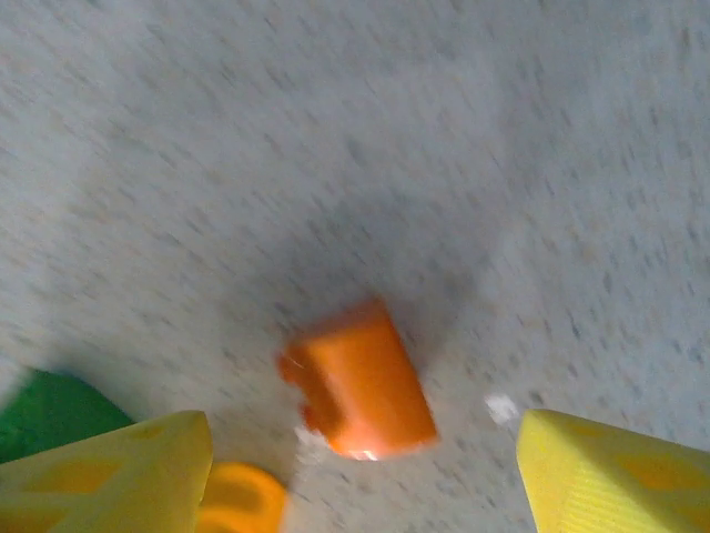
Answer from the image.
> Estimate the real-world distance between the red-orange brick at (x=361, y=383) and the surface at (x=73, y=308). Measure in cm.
approximately 8.9 cm
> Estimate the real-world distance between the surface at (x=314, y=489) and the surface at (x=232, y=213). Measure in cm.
approximately 8.8 cm
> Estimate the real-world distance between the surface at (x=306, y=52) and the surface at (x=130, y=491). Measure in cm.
approximately 10.8 cm
